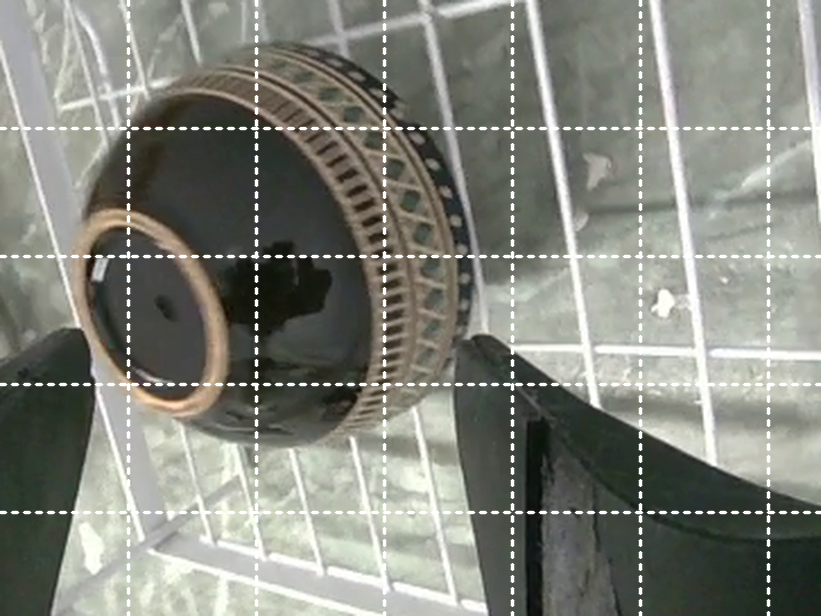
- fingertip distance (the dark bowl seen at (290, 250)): 52 millimeters.
